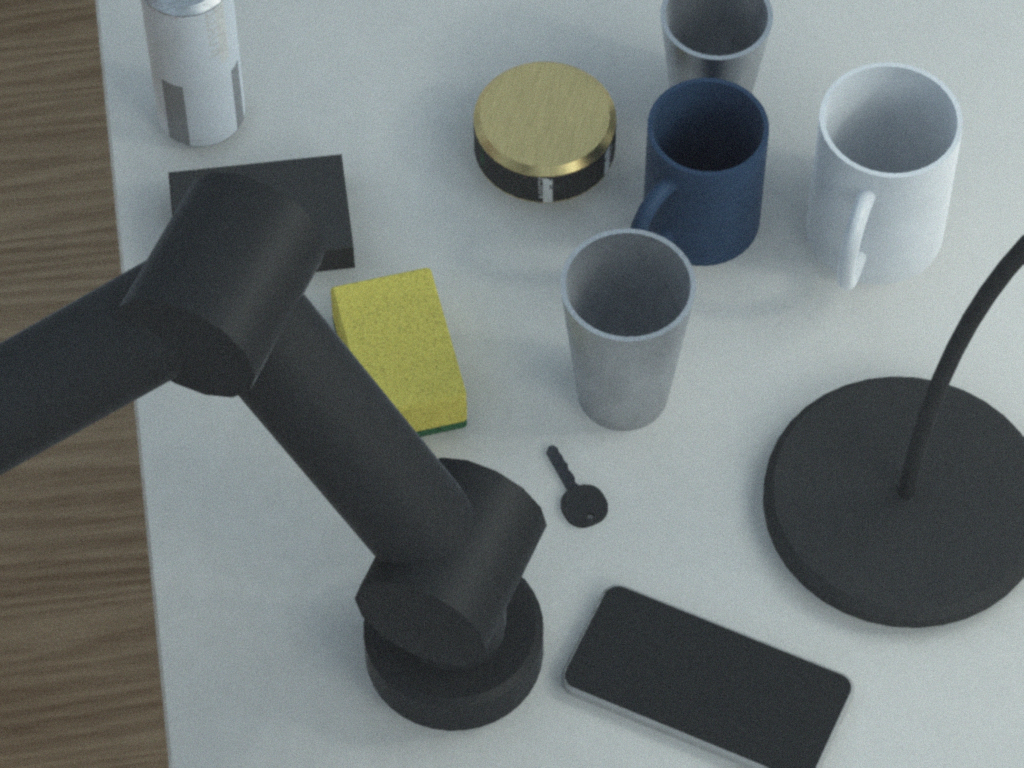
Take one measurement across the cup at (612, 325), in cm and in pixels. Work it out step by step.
Physical span ≈ 6.9 cm
Edges: (564, 313), (681, 344)
Span in the image = √((681 − 564)² + (344 − 313)²) = 121 px
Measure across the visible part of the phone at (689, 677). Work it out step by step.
Physical span ≈ 14.9 cm
Edges: (581, 634), (834, 736)
Span in the image = √((834 − 581)² + (736 − 634)²) = 273 px
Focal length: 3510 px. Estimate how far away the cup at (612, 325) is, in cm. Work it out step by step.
Distance = focal length × physical span / span in the image = 3510 × 6.9 / 121 = 200.2 cm
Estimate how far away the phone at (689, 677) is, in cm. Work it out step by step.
Distance = focal length × physical span / span in the image = 3510 × 14.9 / 273 = 191.6 cm
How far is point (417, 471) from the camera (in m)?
1.776
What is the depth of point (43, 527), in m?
2.956
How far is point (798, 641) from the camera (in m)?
1.933
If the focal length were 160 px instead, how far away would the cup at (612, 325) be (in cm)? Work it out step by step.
Distance = focal length × physical span / span in the image = 160 × 6.9 / 121 = 9.1 cm
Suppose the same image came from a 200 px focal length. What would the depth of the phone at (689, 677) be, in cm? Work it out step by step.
Distance = focal length × physical span / span in the image = 200 × 14.9 / 273 = 10.9 cm
